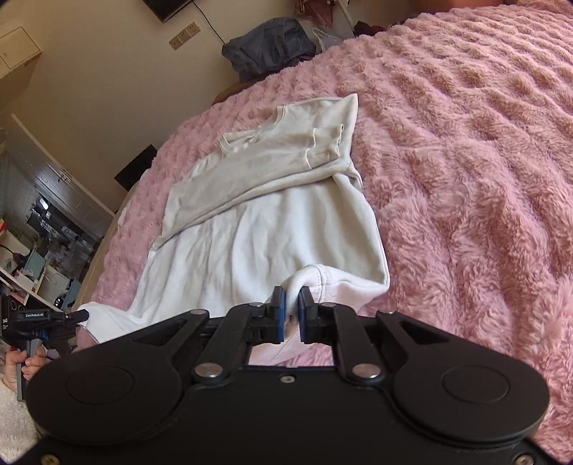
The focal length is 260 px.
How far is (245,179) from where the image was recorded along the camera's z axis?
490mm

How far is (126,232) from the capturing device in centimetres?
71.0

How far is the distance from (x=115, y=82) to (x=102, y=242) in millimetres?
1530

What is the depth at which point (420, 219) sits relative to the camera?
0.264 meters

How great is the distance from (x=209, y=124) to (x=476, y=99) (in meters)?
0.868

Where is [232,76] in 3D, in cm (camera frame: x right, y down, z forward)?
(-40.7, -113.3, 169.6)

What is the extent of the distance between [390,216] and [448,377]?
254 millimetres

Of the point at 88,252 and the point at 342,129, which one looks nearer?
the point at 342,129

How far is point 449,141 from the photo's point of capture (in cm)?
30.4

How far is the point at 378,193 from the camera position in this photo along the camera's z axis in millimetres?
325

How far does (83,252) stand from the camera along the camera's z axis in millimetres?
3944

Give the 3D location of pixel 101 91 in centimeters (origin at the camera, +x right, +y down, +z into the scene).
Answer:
(-165.4, -123.6, 169.3)

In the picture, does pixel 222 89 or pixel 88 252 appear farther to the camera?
pixel 88 252

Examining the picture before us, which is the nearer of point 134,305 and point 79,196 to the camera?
point 134,305

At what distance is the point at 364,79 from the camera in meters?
0.510

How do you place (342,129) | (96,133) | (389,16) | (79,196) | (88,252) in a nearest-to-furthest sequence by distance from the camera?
1. (342,129)
2. (389,16)
3. (96,133)
4. (79,196)
5. (88,252)

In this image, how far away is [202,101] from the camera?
185.2cm

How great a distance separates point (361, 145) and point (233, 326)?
371 mm

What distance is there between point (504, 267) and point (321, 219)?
0.232 meters

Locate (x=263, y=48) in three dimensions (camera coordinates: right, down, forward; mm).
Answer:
(-150, -1110, 1346)

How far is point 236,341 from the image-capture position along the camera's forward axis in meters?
0.070

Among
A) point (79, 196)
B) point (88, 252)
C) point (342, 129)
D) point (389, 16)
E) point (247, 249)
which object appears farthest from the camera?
point (88, 252)
